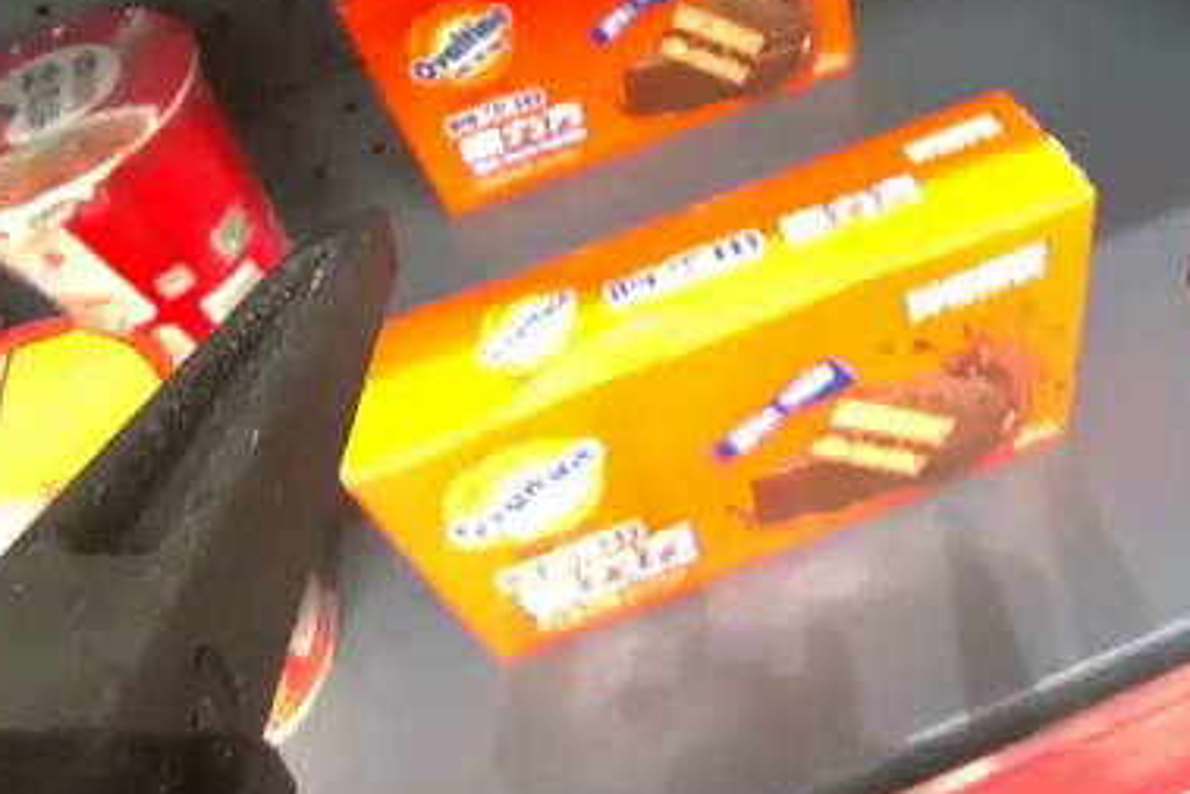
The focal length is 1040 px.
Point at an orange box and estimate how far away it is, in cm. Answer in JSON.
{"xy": [758, 368], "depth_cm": 23.2}
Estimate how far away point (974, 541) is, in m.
0.286
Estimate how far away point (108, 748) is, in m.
0.060
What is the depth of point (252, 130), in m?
0.402
